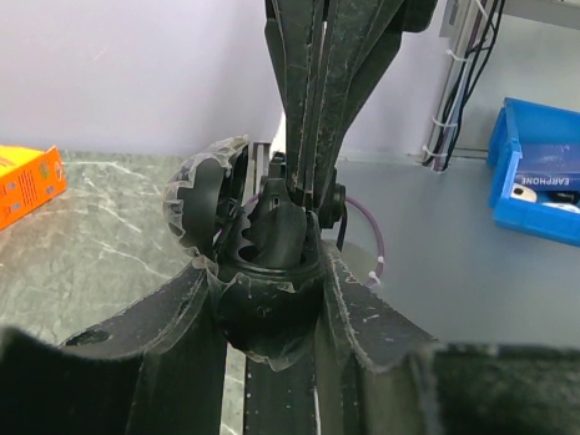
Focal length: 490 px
- the spot at (191, 61) depth estimate: 72.4 cm
- the spot at (423, 161) / the spot at (139, 110) distance: 47.2 cm
- estimated depth of the spot at (423, 161): 81.4 cm
- dist the spot at (474, 394) to the spot at (512, 215): 68.8 cm
- the spot at (474, 394) vs the spot at (139, 110) nearer: The spot at (474, 394)
- depth reading for the spot at (56, 246): 58.1 cm
- line length the spot at (402, 206) to the spot at (56, 246): 45.9 cm
- estimated depth of the spot at (512, 215): 65.7 cm
